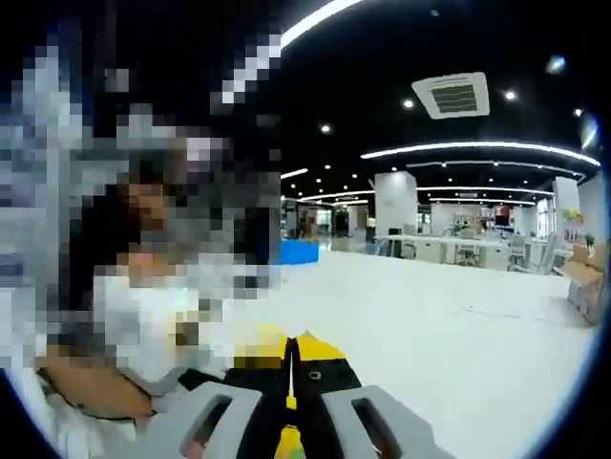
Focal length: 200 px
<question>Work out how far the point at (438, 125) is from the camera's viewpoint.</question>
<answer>Estimated at 2.339 meters.</answer>
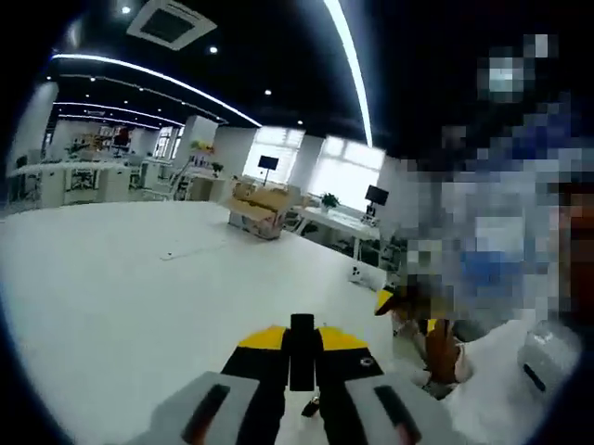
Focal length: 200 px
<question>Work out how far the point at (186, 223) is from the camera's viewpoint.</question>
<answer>Estimated at 0.680 meters.</answer>
